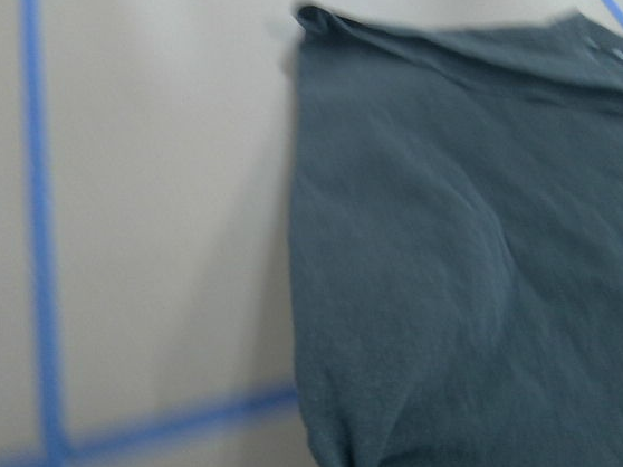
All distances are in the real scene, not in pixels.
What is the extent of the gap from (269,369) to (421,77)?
199 millimetres

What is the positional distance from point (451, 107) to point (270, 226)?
5.33 inches

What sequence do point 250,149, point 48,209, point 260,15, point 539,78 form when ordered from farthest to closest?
point 260,15 > point 539,78 > point 250,149 > point 48,209

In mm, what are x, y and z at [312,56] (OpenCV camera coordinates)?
(0, -112, 328)

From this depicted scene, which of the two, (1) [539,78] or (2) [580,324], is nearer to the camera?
(2) [580,324]

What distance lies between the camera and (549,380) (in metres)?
0.24

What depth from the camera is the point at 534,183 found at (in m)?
0.29

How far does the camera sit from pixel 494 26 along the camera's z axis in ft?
1.17

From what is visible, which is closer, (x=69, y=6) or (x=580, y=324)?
(x=580, y=324)

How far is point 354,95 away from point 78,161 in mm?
160

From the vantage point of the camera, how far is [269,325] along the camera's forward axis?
0.24m

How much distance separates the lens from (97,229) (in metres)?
0.26

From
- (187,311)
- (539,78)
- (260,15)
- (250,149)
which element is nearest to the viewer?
(187,311)

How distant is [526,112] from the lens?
31.8cm

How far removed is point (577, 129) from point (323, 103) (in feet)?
0.51

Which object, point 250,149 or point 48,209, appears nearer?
point 48,209

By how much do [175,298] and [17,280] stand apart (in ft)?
0.25

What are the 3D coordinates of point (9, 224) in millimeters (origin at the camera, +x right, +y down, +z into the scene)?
(-151, -5, 260)

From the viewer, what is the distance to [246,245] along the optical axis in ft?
0.86

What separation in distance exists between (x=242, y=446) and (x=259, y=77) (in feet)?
0.69

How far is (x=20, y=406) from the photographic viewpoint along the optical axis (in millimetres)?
221

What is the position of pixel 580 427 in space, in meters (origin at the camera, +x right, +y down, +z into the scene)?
(0.118, 0.085, 0.229)

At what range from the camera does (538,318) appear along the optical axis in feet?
0.83
